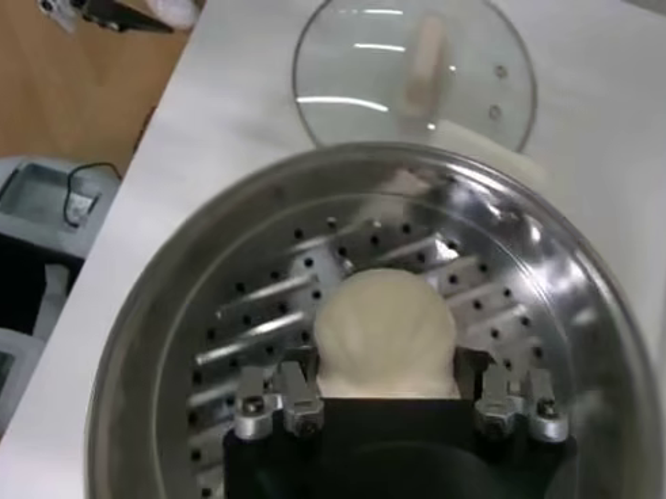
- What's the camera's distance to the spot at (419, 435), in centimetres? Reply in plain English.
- The estimated depth of the spot at (419, 435) from the camera is 14.2 cm.
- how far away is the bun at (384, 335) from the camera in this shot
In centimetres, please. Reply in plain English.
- The bun at (384, 335) has a depth from the camera of 22.5 cm.
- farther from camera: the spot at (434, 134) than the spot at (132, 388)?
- yep
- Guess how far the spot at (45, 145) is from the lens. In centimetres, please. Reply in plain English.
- The camera sees the spot at (45, 145) at a depth of 128.7 cm.
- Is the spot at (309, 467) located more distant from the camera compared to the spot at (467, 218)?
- nope
